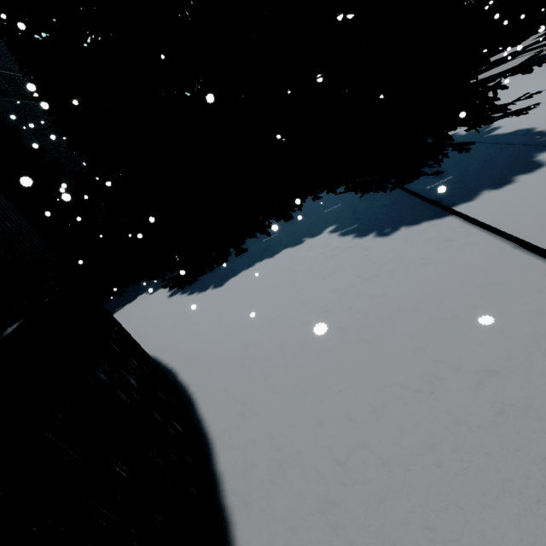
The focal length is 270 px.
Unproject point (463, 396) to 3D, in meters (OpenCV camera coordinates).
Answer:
(1.92, 1.24, 2.75)

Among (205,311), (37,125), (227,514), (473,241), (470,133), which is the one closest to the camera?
(227,514)

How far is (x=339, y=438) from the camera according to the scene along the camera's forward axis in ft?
9.80

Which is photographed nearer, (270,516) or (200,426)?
(270,516)

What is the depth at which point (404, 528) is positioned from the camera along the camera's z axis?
216 cm

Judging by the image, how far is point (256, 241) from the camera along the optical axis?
36.4 feet

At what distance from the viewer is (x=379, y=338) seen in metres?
3.88

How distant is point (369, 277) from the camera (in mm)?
5223

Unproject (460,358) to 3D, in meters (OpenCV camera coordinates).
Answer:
(2.12, 0.97, 3.09)

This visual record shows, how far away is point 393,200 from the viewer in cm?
783

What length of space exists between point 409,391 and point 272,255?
6.20 metres

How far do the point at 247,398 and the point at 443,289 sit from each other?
3345mm

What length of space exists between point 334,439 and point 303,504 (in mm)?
666

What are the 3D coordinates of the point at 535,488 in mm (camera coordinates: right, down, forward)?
(1931, 1586, 2010)

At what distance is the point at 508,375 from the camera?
2.72 metres

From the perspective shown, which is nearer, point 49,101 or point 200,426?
point 200,426

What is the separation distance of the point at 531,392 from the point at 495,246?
262cm

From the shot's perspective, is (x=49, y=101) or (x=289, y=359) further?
(x=49, y=101)

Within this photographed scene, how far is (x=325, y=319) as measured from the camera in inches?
189

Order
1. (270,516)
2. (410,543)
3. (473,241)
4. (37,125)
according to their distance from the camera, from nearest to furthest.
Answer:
1. (410,543)
2. (270,516)
3. (473,241)
4. (37,125)

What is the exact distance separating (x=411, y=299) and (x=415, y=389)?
1565 millimetres

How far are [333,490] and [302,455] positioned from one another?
0.48 metres

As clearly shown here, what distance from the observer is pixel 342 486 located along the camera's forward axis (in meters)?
2.59
